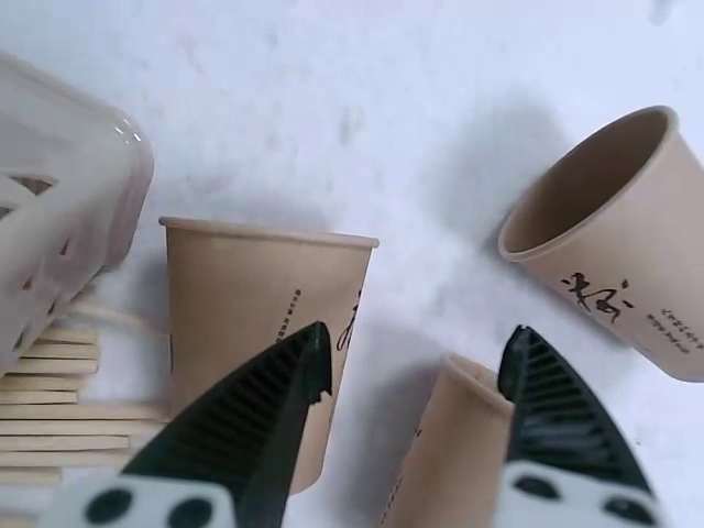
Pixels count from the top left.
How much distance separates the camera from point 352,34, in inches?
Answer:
8.6
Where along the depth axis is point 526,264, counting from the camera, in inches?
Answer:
7.4
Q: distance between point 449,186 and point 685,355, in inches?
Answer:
4.4
